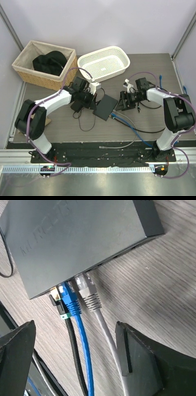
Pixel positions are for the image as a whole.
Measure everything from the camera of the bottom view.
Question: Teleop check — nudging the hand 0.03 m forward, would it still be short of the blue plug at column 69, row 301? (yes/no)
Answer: yes

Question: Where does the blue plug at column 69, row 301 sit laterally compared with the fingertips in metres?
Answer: Should be 0.007 m to the left.

